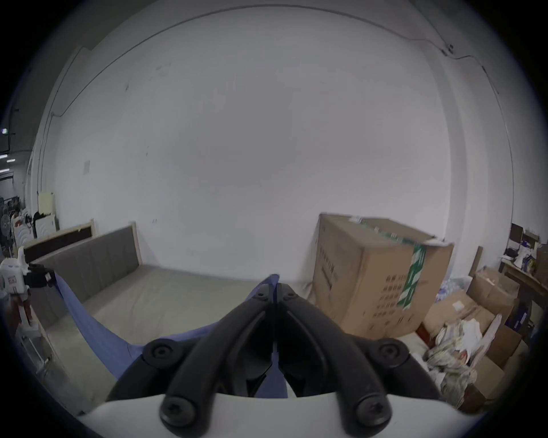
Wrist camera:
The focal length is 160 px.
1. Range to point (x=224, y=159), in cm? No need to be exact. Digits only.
101
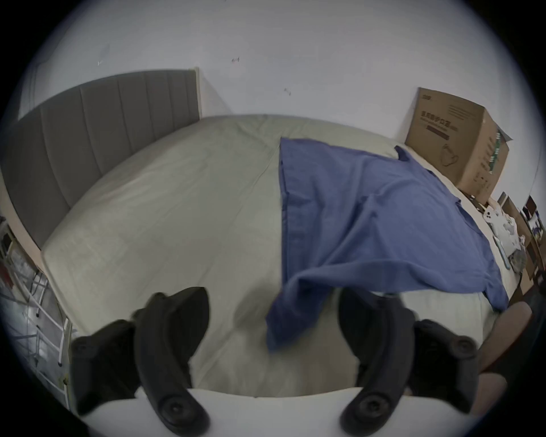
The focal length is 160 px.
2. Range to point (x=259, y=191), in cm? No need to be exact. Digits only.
26
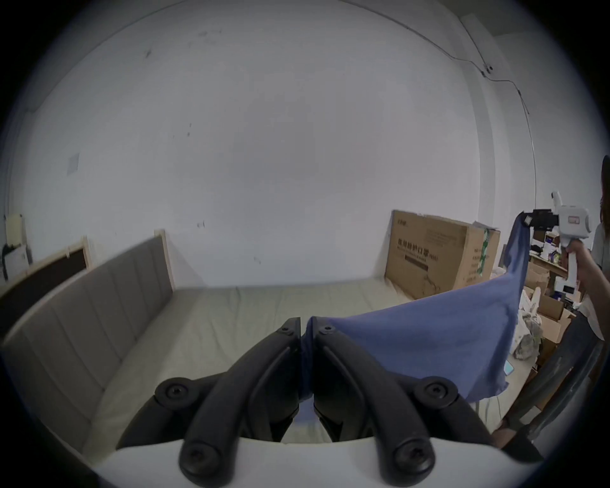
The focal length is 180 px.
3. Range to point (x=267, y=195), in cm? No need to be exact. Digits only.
100
